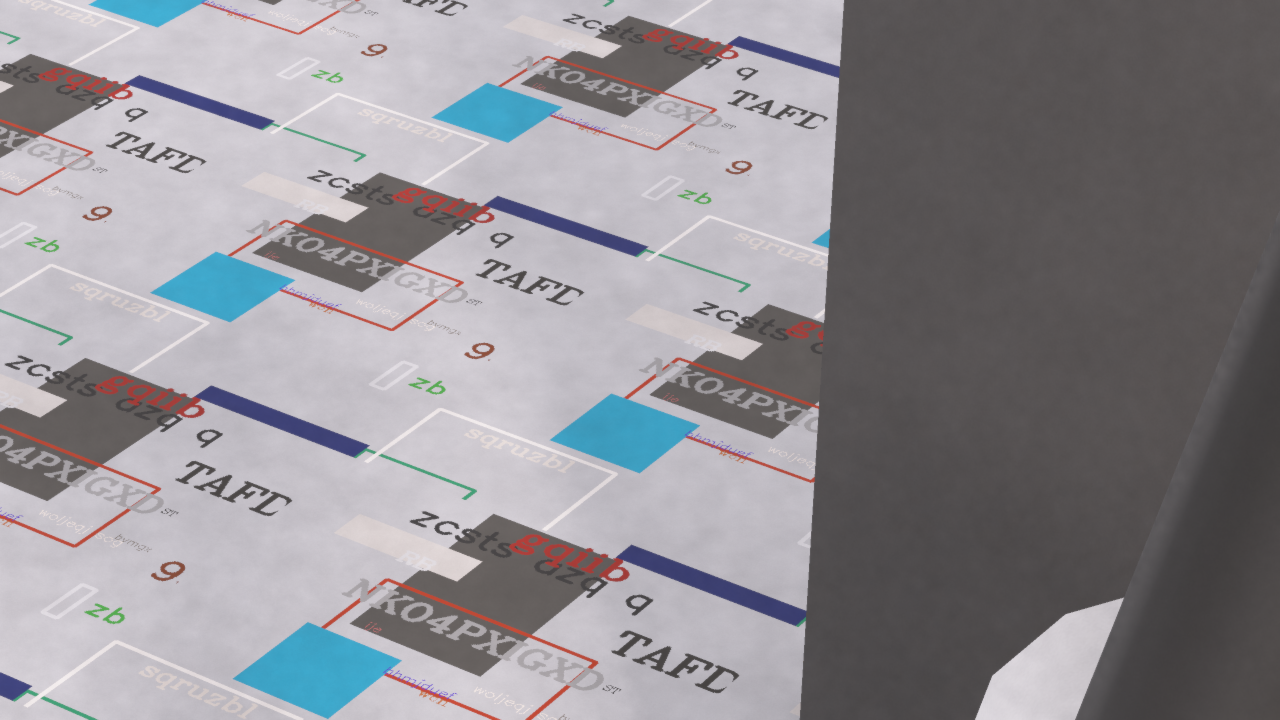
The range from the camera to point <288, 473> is 266 cm.
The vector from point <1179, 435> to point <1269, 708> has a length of 104 cm.
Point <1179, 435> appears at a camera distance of 174 cm.
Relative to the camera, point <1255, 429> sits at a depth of 70 cm.
